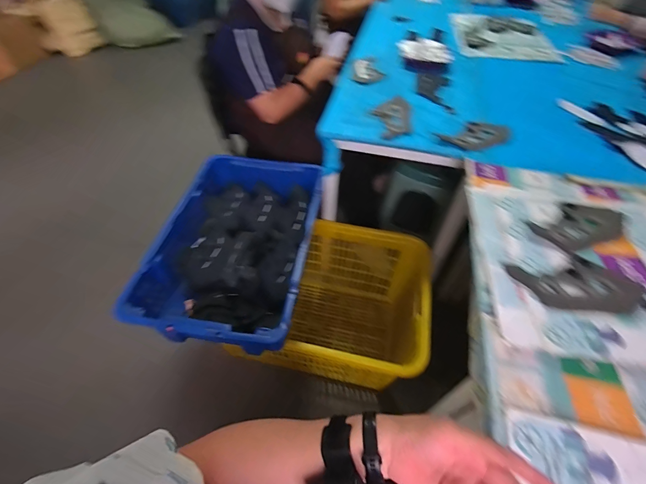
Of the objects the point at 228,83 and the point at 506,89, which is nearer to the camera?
the point at 506,89

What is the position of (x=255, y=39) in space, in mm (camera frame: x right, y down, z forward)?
(-220, -660, 1039)

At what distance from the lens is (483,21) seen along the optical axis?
5.304ft

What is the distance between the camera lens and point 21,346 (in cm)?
144.4

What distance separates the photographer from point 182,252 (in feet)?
3.187

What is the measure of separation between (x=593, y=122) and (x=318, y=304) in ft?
3.852

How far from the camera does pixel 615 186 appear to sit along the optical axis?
82.1 cm

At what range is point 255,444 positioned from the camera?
403 millimetres

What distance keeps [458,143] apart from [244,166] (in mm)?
720

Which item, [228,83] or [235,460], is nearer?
[235,460]

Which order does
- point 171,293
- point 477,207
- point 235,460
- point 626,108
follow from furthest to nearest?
point 626,108 → point 171,293 → point 477,207 → point 235,460

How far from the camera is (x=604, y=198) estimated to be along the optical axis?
30.18 inches

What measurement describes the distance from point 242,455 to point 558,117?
1261 millimetres

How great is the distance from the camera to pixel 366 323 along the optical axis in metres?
1.387

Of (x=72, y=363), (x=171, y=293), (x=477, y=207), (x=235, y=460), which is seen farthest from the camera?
(x=72, y=363)

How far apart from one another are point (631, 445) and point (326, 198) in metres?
0.913

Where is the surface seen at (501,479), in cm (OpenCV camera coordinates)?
(18.7, 24.9, 33.4)

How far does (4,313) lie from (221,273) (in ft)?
3.811

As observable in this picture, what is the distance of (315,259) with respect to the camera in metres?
1.386

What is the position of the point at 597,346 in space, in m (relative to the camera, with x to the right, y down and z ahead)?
(0.440, 0.167, 0.512)

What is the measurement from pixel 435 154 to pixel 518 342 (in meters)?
0.558

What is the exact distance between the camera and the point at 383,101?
1.050 meters

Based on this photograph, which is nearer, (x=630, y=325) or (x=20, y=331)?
(x=630, y=325)
